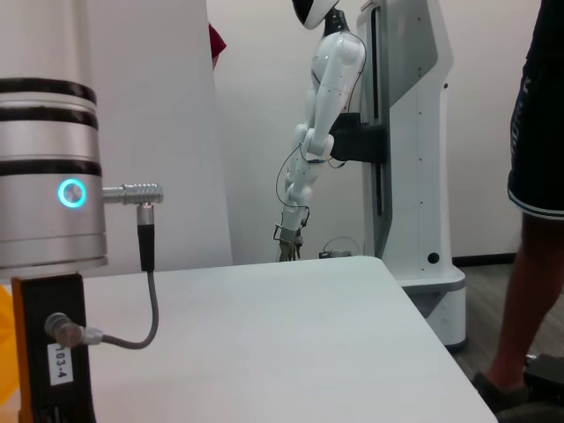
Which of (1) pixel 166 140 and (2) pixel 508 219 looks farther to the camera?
(2) pixel 508 219

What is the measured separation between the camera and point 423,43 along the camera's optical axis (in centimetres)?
189.0

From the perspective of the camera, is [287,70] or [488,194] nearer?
[287,70]

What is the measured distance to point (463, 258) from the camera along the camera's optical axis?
9.751 feet

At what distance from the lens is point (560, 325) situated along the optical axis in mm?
2188

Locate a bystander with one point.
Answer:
(538,175)

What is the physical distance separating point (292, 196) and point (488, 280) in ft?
4.574

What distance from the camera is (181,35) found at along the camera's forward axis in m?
0.719

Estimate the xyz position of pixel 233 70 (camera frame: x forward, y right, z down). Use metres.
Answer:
(2.534, -0.196, -0.678)

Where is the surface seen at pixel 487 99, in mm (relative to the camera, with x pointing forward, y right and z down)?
(2782, 1089, -590)

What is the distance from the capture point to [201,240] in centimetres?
77.8

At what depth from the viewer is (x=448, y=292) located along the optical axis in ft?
6.635

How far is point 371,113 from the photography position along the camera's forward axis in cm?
197.2

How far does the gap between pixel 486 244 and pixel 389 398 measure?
2.796 metres

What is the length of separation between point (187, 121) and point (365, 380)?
17.96 inches

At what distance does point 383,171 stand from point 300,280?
4.502 feet

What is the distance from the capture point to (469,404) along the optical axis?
37.8 centimetres

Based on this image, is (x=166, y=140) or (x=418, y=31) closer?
(x=166, y=140)
